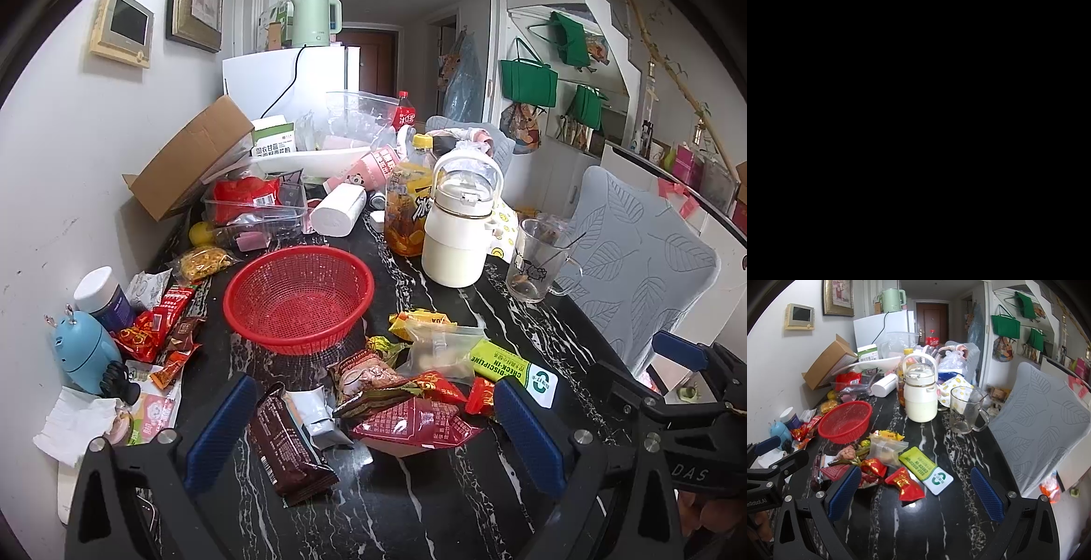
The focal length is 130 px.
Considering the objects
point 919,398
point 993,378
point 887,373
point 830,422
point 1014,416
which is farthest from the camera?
point 993,378

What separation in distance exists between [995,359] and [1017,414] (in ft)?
5.372

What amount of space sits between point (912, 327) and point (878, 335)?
0.927 ft

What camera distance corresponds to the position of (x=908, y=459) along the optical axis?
29.3 cm

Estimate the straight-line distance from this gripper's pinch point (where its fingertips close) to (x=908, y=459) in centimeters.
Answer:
16.9

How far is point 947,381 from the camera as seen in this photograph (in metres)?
0.502

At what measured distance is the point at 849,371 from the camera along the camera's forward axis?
0.585m

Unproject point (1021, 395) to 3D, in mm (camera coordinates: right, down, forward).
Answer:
(468, -137, 441)

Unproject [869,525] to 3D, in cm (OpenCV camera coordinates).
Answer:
(-8.7, 18.2, 18.5)

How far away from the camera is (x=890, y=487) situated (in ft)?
0.818

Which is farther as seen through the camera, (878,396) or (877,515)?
(878,396)

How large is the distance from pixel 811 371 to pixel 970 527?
73.9 centimetres

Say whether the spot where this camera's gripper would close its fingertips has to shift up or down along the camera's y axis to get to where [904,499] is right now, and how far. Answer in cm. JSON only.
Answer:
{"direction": "down", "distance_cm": 9.1}

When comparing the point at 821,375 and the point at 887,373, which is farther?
the point at 887,373

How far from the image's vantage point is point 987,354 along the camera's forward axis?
1.519m

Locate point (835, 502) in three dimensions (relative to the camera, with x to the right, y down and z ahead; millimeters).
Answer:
(-50, 46, 61)

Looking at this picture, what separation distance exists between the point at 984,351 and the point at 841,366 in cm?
188.4

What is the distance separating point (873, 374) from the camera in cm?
62.8

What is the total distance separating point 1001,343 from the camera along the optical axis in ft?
4.346

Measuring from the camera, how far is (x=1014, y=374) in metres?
1.597

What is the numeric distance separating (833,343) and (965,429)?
599 mm

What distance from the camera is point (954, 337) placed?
9.104 feet

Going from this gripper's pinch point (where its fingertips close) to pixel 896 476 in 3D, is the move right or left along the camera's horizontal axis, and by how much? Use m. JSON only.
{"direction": "left", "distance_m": 0.041}

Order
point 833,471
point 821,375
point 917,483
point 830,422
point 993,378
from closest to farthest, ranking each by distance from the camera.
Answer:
point 833,471 < point 917,483 < point 830,422 < point 821,375 < point 993,378

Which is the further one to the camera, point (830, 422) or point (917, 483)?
point (830, 422)

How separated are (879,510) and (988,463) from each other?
0.862 ft

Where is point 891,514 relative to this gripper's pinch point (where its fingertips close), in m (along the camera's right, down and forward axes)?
(-0.047, 0.126, 0.075)
